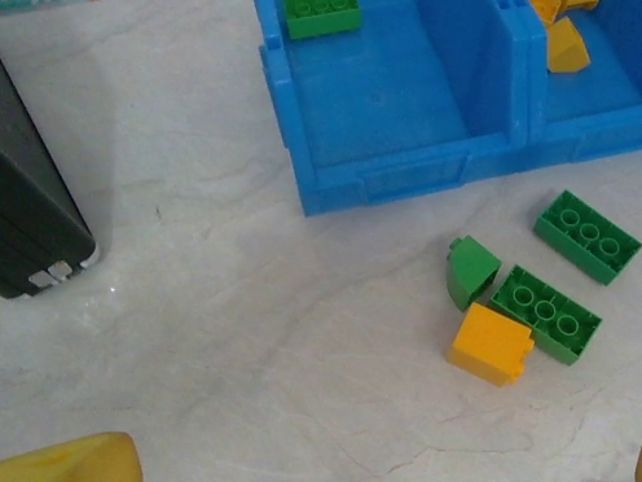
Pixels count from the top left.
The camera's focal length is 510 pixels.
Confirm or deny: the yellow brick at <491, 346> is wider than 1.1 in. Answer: yes
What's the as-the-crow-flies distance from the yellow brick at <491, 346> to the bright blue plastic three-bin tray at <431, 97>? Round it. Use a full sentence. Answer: distance from the yellow brick at <491, 346> to the bright blue plastic three-bin tray at <431, 97> is roughly 9 in
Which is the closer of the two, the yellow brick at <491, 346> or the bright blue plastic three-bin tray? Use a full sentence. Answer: Looking at the yellow brick at <491, 346> and the bright blue plastic three-bin tray, the camera sits closer to the yellow brick.
